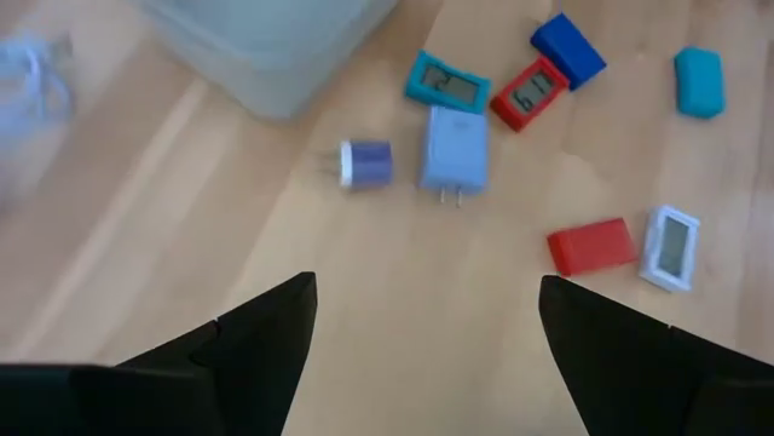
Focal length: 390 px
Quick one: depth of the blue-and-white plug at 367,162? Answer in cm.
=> 26.1
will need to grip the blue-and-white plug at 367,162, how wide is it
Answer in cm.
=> 3.7
